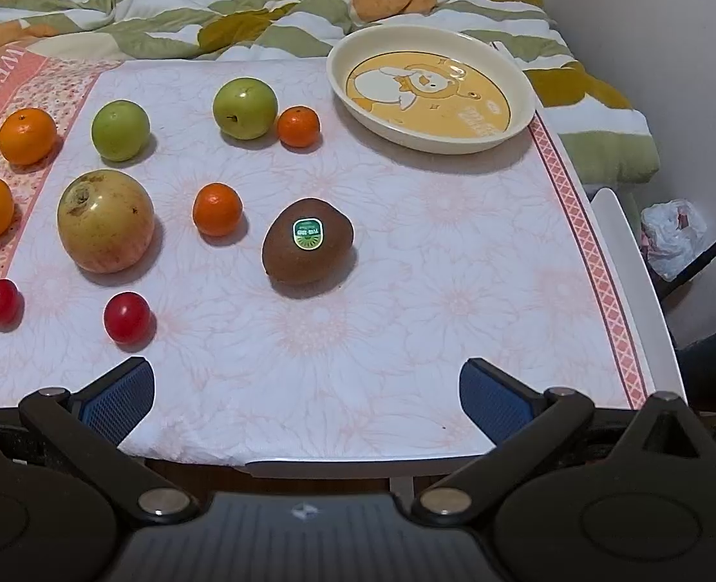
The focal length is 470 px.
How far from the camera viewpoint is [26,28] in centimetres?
74.9

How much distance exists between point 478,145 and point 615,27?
0.89m

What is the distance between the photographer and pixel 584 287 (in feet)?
1.12

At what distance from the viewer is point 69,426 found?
0.07m

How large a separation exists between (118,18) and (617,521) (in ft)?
3.84

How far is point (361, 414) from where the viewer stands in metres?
0.28

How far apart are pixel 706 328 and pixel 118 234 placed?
0.93 metres

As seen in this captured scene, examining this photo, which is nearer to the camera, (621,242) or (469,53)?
(621,242)

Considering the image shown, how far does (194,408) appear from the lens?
271 mm

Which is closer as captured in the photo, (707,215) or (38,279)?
(38,279)

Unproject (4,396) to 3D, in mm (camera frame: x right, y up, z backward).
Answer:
(-232, -77, -252)

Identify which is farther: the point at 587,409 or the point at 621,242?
the point at 621,242

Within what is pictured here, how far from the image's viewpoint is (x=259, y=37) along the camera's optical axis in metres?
0.72

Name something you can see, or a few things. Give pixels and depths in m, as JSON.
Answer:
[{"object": "floral tablecloth", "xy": [425, 303], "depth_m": 0.326}, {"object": "plastic bag", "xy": [673, 239], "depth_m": 0.746}, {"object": "brown kiwi", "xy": [308, 247], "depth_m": 0.297}, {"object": "wall", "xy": [683, 13], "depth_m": 0.658}, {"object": "cream plate", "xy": [432, 91], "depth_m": 0.445}]

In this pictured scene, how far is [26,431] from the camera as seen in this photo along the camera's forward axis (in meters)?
0.07

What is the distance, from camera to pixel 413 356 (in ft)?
1.00

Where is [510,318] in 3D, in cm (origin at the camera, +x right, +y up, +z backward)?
(10.7, -2.0, -32.6)
